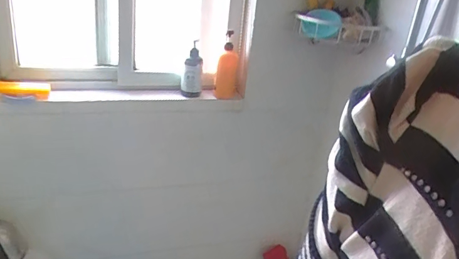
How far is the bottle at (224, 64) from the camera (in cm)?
135.0
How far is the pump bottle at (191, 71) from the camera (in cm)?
132.3
